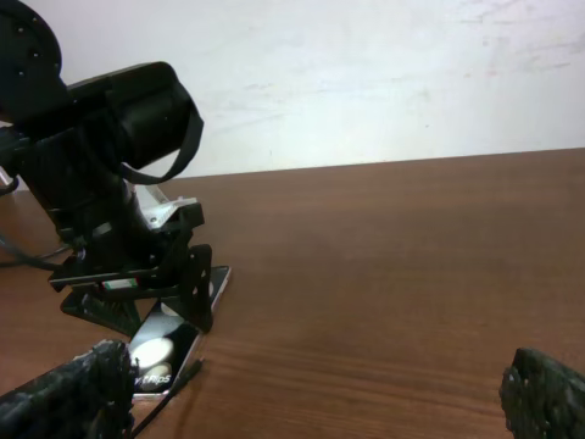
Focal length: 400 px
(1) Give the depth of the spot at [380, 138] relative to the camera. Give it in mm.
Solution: Measured from the camera, the spot at [380, 138] is 605 mm away.
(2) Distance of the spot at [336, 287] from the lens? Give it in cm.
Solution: From the lens, the spot at [336, 287] is about 38.9 cm away.
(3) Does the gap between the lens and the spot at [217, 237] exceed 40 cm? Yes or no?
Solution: yes
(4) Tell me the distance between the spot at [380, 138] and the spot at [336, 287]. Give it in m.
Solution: Measured in 3D, the distance from the spot at [380, 138] to the spot at [336, 287] is 0.304 m.
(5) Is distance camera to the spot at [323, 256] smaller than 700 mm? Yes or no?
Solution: yes
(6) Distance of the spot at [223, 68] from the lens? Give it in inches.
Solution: Relative to the camera, the spot at [223, 68] sits at a depth of 25.2 in.
